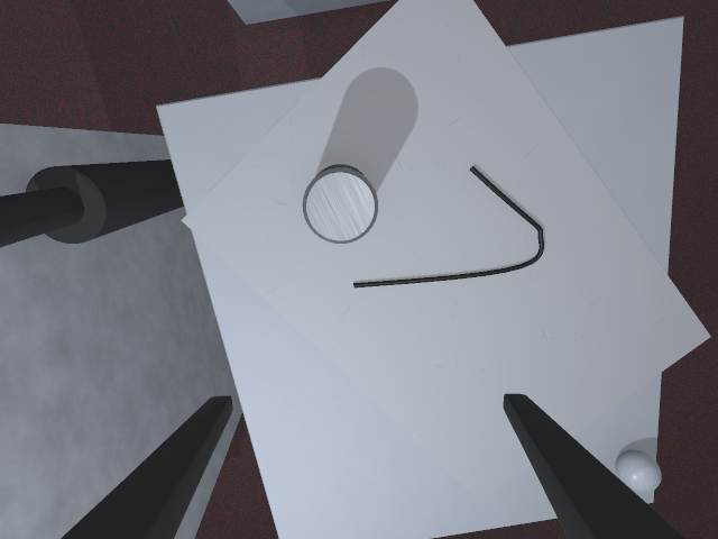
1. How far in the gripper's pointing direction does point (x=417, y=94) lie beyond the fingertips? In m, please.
Around 0.402m
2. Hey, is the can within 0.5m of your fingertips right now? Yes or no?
Yes
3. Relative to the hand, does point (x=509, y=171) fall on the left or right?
Right
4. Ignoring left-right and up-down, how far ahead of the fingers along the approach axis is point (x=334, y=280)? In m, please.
Around 0.396m
